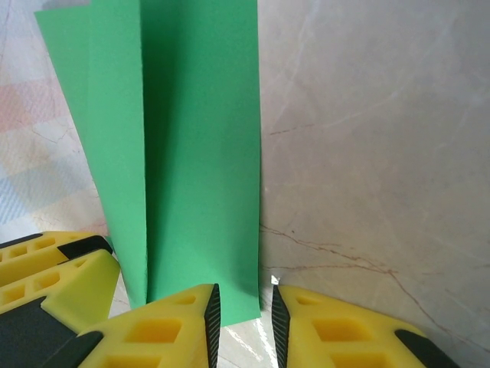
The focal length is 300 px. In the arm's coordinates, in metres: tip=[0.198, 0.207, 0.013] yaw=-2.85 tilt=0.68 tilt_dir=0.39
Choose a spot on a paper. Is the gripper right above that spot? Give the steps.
Paper: pixel (199, 169)
Going straight down, the gripper lands at: (255, 289)
Gap right in the image ≈ -0.018 m
Gap up in the image ≈ 0.039 m
Image right, in the arm's axes = (cos(yaw), sin(yaw)) = (cos(-2.85), sin(-2.85)) = (-0.958, -0.287)
Image up, in the arm's axes = (-sin(yaw), cos(yaw)) = (0.287, -0.958)
Move = gap right × image right + gap up × image up = -0.018 × (-0.958, -0.287) + 0.039 × (0.287, -0.958) = (0.028, -0.032) m
New position = tip + move = (0.198, 0.207) + (0.028, -0.032) = (0.226, 0.175) m
Distance to move = √(0.028² + (-0.032)²) = 0.043 m
Lined up (within 0.02 m)? 0.043 ≥ 0.02, so no
